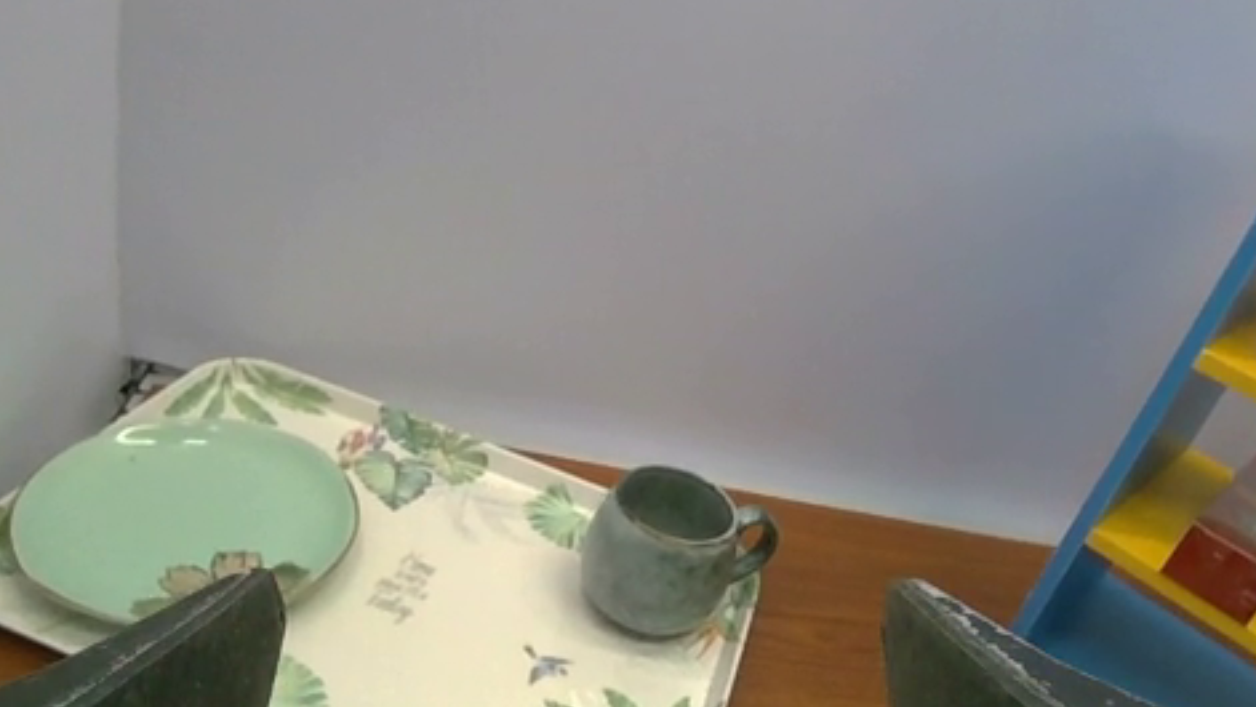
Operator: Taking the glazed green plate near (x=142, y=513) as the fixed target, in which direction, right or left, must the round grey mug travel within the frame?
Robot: left
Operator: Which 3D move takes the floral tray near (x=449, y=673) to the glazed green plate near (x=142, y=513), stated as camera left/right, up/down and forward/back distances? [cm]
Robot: left by 19.6 / up by 9.0 / forward by 3.3
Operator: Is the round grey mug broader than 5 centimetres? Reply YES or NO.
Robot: YES
